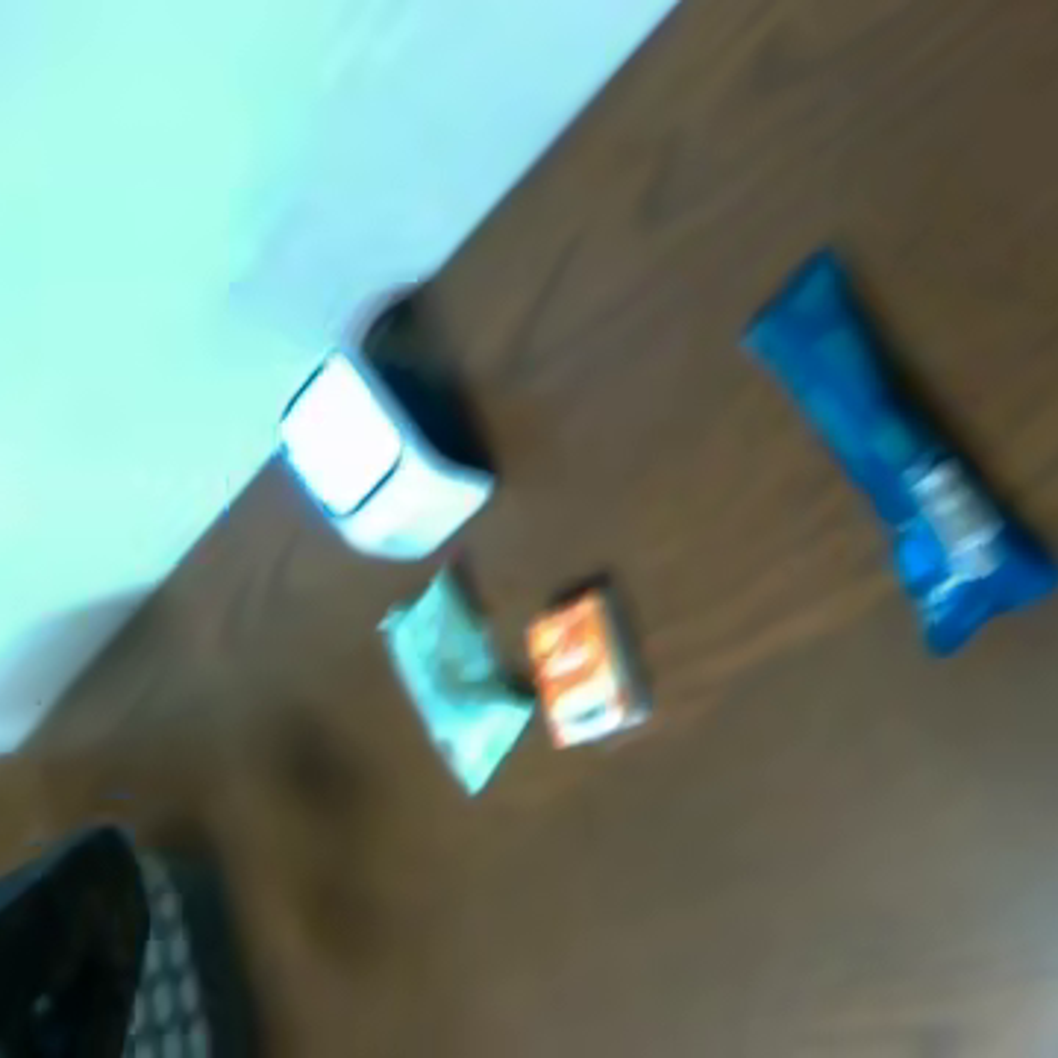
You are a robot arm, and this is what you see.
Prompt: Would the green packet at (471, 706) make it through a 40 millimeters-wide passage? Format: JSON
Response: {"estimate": false}

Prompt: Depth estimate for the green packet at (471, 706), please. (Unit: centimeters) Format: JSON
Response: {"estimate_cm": 58.6}

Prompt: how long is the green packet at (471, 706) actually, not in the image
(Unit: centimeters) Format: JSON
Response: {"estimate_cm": 11.3}

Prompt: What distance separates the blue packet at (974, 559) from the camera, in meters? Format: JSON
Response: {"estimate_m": 0.397}

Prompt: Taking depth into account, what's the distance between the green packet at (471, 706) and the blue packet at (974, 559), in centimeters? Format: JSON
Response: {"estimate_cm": 31.6}

